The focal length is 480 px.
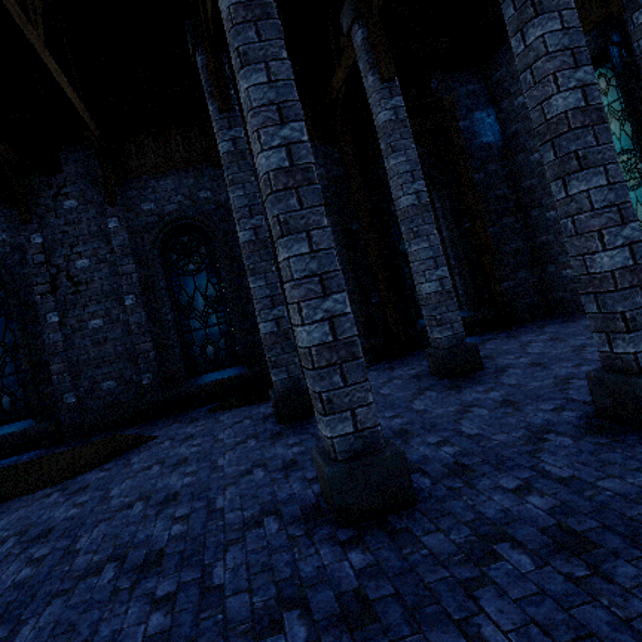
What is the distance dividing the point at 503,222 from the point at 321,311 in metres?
10.5

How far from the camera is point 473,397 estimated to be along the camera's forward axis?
7.36 m

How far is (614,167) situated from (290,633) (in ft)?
16.2

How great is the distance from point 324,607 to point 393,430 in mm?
3484

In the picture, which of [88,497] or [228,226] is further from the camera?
[228,226]

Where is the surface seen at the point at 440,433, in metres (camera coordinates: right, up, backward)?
(1.41, -1.33, -6.13)

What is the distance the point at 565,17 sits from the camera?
4790 millimetres

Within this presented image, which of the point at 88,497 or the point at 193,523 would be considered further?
the point at 88,497

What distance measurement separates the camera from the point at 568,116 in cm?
481

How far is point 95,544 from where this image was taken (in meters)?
4.97

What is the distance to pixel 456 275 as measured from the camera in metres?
12.9

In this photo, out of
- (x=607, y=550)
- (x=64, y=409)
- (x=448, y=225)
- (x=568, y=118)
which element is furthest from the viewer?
(x=448, y=225)

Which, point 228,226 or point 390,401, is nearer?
point 390,401

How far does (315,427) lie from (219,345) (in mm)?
5194

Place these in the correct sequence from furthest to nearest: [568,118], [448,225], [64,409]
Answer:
[448,225] > [64,409] > [568,118]

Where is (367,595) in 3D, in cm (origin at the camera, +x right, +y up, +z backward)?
(28, -176, -334)

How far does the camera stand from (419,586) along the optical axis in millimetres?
3328

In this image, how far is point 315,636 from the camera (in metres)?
3.04

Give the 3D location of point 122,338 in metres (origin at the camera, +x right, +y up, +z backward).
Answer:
(-4.83, -0.39, -11.16)

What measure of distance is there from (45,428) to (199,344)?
394cm

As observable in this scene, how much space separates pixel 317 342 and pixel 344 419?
71cm

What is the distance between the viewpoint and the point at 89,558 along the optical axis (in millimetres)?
4694

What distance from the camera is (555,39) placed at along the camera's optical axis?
4.76 metres
